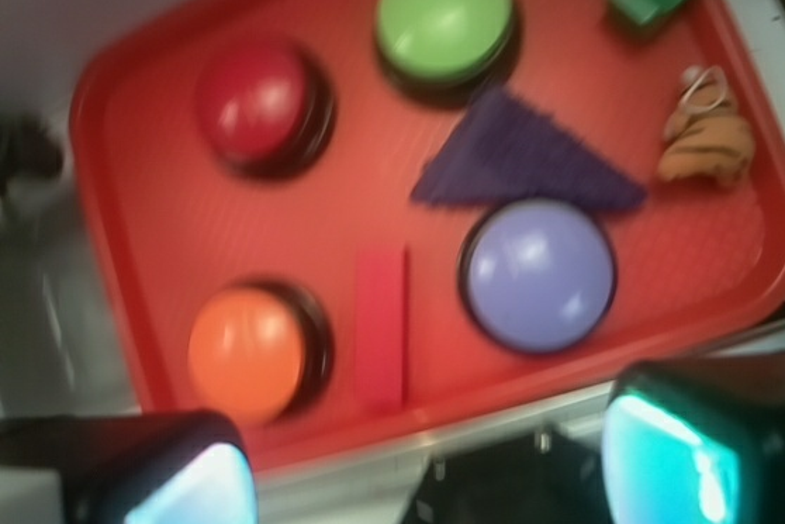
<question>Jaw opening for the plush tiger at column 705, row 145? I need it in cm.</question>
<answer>about 4.0 centimeters</answer>
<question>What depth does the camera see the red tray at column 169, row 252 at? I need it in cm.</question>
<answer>about 30.2 centimeters</answer>
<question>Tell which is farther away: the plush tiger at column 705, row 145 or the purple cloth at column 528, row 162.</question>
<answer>the purple cloth</answer>
